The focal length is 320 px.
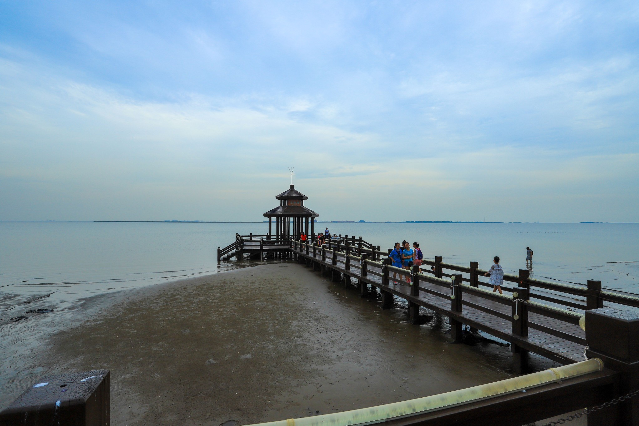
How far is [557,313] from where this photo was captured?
218 inches

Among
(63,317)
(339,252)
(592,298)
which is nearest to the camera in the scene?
(592,298)

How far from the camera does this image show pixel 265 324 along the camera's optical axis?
995cm

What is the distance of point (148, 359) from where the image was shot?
752cm

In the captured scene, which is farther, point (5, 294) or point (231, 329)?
point (5, 294)

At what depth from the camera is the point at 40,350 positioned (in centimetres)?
859

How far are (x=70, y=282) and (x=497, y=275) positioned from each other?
2596 cm

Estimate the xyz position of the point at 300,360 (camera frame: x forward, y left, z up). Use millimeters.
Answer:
(7426, 444, -3462)

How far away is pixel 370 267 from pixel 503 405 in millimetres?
13585

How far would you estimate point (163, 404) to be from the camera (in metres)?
5.68

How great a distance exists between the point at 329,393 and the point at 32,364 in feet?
24.4

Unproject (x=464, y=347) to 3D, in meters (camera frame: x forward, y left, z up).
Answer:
(8.03, -3.69, -3.43)

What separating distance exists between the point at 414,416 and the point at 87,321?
42.7 feet

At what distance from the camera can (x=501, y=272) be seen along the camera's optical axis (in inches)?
407

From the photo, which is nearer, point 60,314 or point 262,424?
point 262,424

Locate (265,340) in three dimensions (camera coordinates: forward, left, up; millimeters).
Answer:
(8633, 1488, -3479)

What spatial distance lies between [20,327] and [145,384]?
27.1 feet

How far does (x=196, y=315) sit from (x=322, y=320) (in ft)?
14.7

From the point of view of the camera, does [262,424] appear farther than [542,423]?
No

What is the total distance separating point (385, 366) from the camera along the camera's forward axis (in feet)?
23.1

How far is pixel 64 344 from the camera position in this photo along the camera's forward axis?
8.95m

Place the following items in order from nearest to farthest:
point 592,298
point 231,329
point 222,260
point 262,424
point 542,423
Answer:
point 262,424 → point 542,423 → point 592,298 → point 231,329 → point 222,260

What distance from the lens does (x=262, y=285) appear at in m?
15.8
